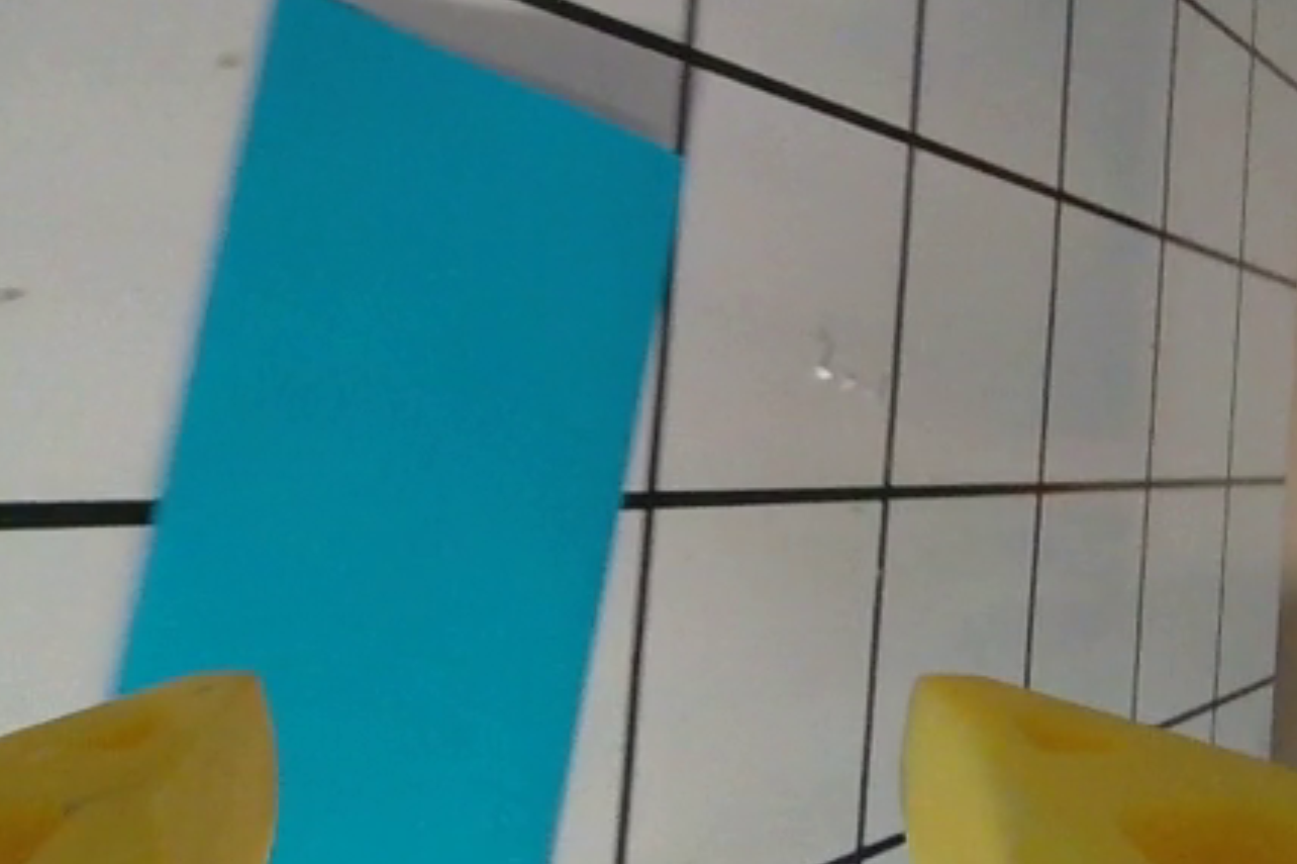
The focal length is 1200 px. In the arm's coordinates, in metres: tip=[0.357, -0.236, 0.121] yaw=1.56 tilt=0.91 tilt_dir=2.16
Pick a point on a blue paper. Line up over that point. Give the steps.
Blue paper: pixel (443, 256)
Where the gripper would land: (16, 534)
Error right in the image ≈ 0.077 m
Error up in the image ≈ 0.041 m
Image right, in the arm's axes = (cos(yaw), sin(yaw)) = (cos(1.56), sin(1.56)) = (0.011, 1.000)
Image up, in the arm's axes = (-sin(yaw), cos(yaw)) = (-1.000, 0.011)
Move = error right · image right + error up · image up = 0.077 · (0.011, 1.000) + 0.041 · (-1.000, 0.011) = (-0.040, 0.077) m
Goal = tip + move = (0.357, -0.236) + (-0.040, 0.077) = (0.317, -0.159) m
Distance to move = √((-0.040)² + 0.077²) = 0.087 m
Lined up before moving (within 0.02 m)? 0.087 ≥ 0.02, so no
